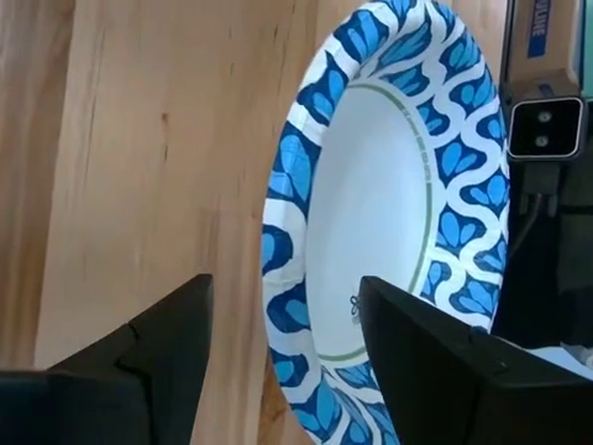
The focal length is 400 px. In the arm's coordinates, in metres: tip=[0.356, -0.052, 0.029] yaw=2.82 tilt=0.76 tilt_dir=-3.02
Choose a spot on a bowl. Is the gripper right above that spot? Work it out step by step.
Bowl: at (387, 202)
Where the gripper would land: (291, 295)
Offset right in the picture: about 0.116 m
Offset up in the picture: about 0.026 m
Picture right, in the arm's axes = (cos(yaw), sin(yaw)) = (cos(2.82), sin(2.82)) = (-0.949, 0.316)
Picture up, in the arm's axes = (-sin(yaw), cos(yaw)) = (-0.316, -0.949)
Move = offset right * picture right + offset up * picture up = 0.116 * (-0.949, 0.316) + 0.026 * (-0.316, -0.949) = (-0.118, 0.012) m
New position = tip + move = (0.356, -0.052) + (-0.118, 0.012) = (0.238, -0.040) m
Distance to move = sqrt((-0.118)^2 + 0.012^2) = 0.119 m
Lined up (within 0.02 m)? 0.119 >= 0.02, so no
